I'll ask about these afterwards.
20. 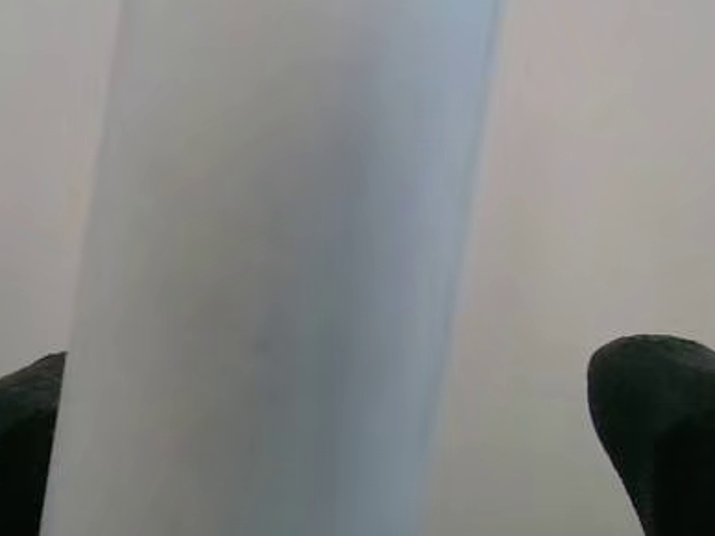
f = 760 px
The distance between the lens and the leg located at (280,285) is 0.06 m.
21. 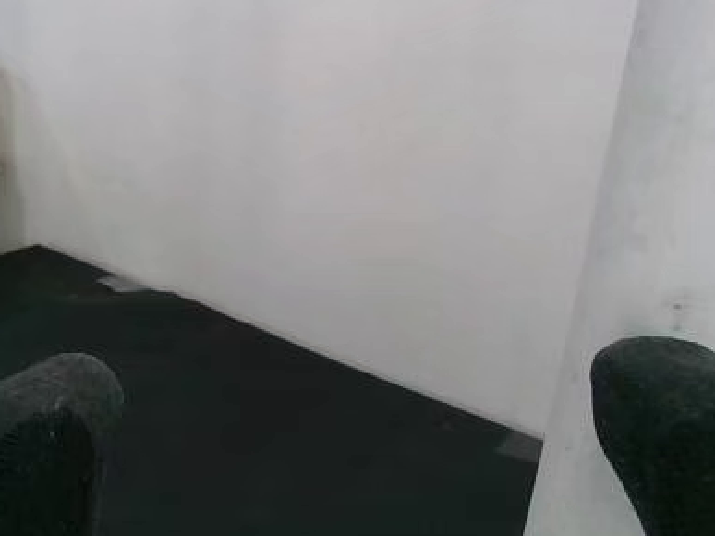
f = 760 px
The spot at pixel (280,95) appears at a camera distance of 0.65 m.
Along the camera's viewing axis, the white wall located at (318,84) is 0.63 m out.
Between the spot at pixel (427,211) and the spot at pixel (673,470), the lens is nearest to the spot at pixel (673,470).
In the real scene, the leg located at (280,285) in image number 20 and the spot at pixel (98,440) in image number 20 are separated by 0.02 m, point to point.
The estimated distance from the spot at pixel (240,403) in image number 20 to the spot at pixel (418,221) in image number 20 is 0.02 m.
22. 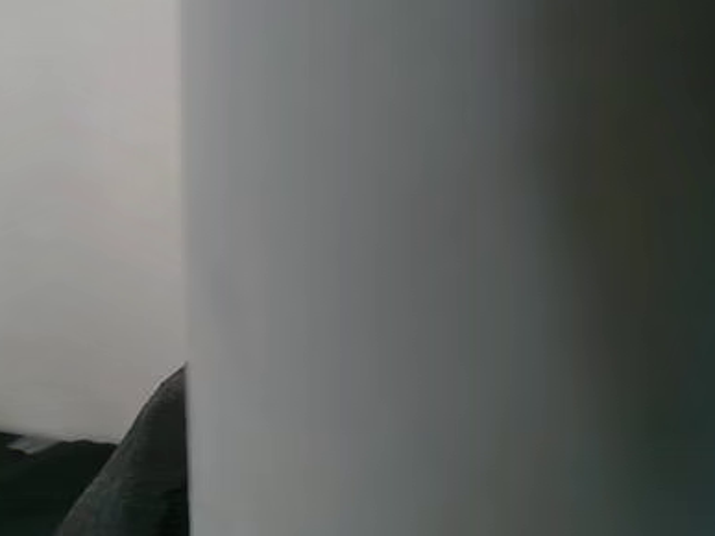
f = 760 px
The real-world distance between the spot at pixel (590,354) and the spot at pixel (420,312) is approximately 0.03 m.
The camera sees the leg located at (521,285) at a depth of 0.11 m.
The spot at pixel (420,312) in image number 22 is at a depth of 0.12 m.
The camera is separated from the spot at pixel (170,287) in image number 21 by 0.79 m.
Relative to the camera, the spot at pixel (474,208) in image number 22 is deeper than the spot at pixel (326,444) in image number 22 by 0.02 m.
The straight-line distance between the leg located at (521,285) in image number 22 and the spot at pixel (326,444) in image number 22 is 0.04 m.
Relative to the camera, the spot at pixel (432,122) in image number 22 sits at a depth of 0.14 m.
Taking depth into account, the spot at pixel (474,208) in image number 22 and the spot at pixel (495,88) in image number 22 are 0.02 m apart.
